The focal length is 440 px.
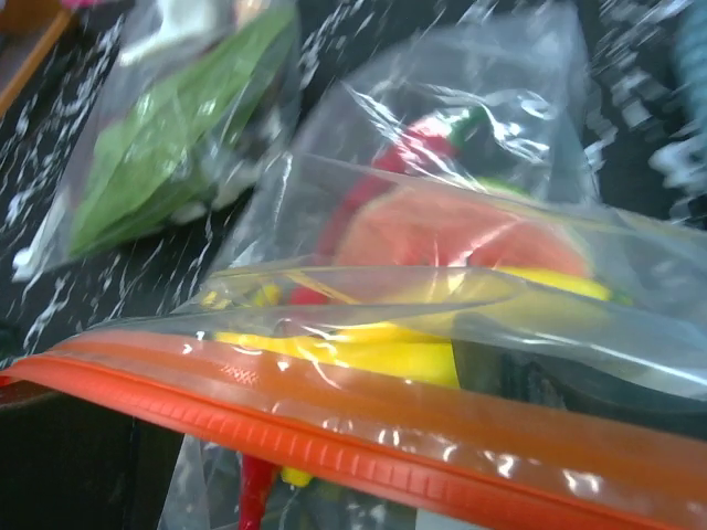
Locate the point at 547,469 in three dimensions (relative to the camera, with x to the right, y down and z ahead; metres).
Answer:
(0.037, 0.039, 0.083)

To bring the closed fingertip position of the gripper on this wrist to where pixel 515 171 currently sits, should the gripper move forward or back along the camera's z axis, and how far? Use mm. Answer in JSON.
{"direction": "forward", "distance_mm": 139}

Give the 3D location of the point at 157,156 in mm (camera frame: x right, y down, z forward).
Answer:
(-139, -80, 306)

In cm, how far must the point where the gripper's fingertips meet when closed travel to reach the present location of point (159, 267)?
26.5

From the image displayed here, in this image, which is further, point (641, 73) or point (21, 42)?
point (21, 42)

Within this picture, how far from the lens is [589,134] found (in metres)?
0.294

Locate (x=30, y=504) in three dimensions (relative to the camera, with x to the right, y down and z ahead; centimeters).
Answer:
(-5.0, 3.6, 6.7)

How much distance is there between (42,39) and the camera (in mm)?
571

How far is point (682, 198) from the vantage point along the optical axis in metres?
0.258

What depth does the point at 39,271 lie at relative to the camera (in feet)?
1.126

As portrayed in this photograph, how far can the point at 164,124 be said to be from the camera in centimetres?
30.7

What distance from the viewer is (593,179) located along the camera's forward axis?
0.279 metres

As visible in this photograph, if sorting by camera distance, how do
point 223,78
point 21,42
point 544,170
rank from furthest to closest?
1. point 21,42
2. point 223,78
3. point 544,170

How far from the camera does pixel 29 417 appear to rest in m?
0.067

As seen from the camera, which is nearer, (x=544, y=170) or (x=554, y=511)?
(x=554, y=511)

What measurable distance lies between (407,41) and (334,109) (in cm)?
9.3

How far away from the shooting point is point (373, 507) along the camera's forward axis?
0.239 meters

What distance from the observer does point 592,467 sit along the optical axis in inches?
2.67

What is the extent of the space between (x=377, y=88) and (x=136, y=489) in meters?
0.346

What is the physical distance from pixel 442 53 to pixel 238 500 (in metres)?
0.370

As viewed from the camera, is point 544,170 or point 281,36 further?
point 281,36

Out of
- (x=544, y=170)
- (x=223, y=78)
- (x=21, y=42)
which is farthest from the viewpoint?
(x=21, y=42)

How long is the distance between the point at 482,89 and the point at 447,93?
0.026 metres

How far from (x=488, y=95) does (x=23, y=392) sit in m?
0.325

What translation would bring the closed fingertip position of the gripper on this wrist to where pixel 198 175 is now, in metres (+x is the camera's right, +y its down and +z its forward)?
(-0.106, -0.086, 0.167)

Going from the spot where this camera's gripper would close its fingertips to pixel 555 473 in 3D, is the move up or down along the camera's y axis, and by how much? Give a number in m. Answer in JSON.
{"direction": "down", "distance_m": 0.021}

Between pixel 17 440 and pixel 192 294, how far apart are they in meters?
0.289
